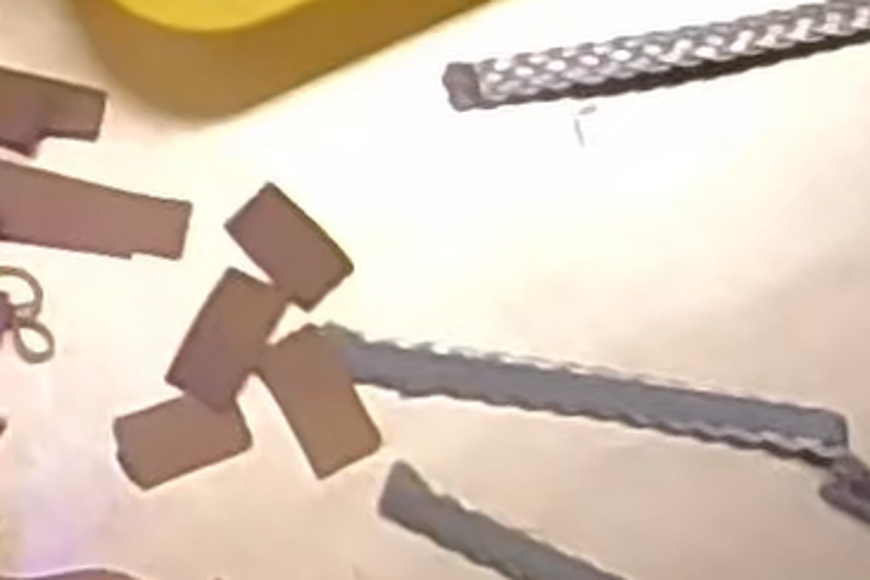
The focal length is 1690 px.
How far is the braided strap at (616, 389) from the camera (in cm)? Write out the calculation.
Endpoints: (339, 356), (849, 438)
Real span: about 13.7 cm
Span in pixels = sqrt((849 - 339)^2 + (438 - 356)^2) = 517 px
Depth = focal length * real span / span in pixels = 1690 * 13.7 / 517 = 44.8 cm
